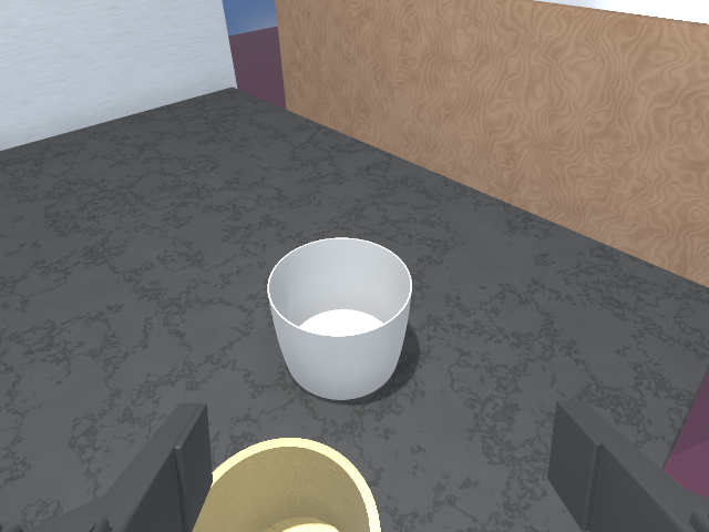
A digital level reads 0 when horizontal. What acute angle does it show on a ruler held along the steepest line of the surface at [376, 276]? 88 degrees.
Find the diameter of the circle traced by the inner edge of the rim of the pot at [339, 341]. 4.6 inches.
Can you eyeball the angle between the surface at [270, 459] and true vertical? 1 degree.
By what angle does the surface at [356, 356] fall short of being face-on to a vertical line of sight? 89 degrees.
